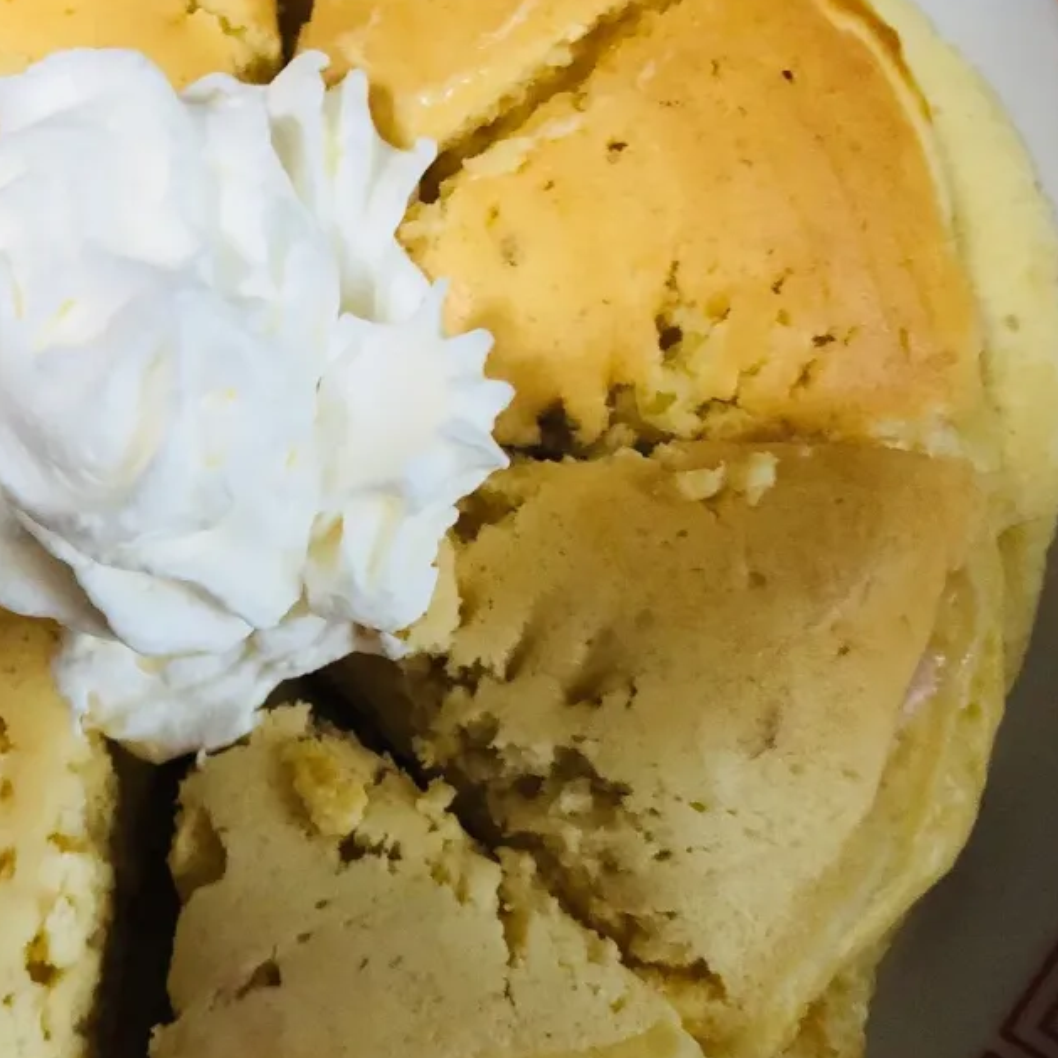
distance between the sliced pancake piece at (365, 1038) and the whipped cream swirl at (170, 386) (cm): 6.2
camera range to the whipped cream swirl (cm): 19.7
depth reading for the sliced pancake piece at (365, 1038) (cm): 20.9
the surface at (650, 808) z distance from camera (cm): 21.3
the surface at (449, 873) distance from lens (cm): 22.0
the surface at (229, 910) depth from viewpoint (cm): 22.0
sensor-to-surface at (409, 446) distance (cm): 21.1
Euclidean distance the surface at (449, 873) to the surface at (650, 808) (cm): 2.1
